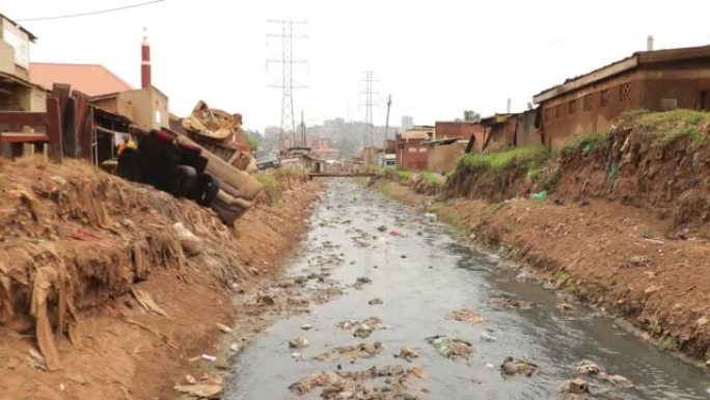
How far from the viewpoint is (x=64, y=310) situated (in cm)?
656

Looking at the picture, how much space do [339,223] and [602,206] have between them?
1388cm

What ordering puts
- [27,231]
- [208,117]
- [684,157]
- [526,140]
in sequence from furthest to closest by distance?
[526,140] → [208,117] → [684,157] → [27,231]

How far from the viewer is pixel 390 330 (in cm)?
1045

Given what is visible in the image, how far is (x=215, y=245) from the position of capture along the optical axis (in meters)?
13.3

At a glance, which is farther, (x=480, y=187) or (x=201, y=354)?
(x=480, y=187)

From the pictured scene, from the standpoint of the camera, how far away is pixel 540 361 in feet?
29.5

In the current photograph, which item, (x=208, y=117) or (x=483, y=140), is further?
(x=483, y=140)

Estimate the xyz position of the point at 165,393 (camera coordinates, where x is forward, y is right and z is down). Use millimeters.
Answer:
(7062, -2236, 2279)

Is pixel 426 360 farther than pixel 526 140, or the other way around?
pixel 526 140

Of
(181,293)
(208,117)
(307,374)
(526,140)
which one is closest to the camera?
(307,374)

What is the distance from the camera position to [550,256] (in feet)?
49.9

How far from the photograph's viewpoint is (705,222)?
12.0 meters

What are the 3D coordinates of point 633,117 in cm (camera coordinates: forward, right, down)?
(1698, 791, -233)

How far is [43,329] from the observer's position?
20.0 feet

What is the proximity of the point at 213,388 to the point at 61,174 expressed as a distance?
3827 millimetres

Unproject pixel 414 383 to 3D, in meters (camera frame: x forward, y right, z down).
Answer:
(7.95, 0.79, 2.44)

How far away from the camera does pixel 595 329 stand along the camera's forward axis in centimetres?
1045

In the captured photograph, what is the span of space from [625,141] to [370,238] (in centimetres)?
981

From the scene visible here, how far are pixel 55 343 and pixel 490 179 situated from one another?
2333 centimetres

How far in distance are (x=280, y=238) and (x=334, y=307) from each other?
779 centimetres

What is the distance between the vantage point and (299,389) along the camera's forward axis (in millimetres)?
7707

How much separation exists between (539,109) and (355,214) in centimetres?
1147
